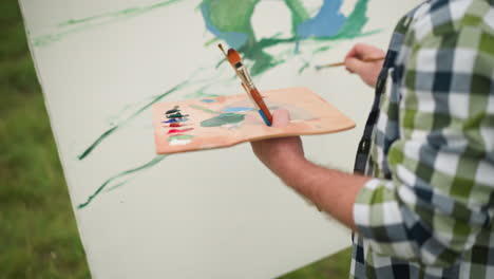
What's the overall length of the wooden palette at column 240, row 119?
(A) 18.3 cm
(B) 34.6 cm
B

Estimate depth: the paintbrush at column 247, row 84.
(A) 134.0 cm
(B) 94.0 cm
B

